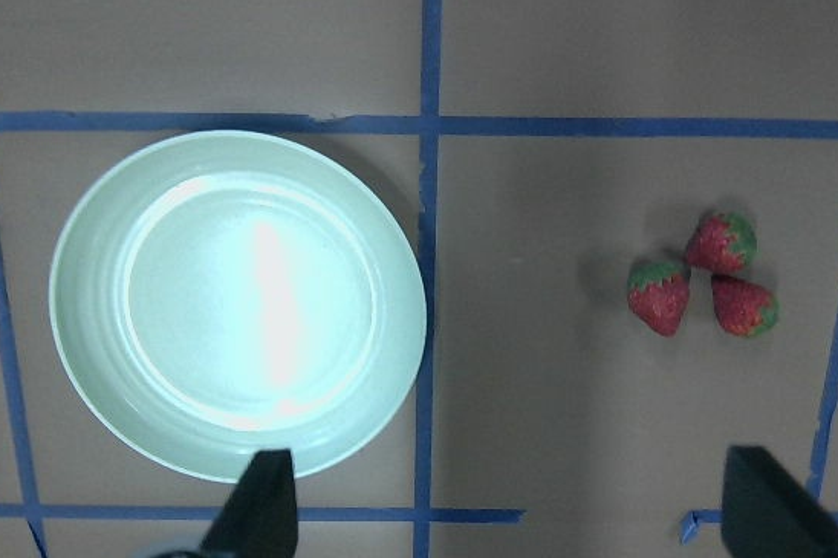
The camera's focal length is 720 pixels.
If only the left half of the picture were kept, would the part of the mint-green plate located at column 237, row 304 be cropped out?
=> no
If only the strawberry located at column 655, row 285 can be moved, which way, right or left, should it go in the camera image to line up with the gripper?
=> left
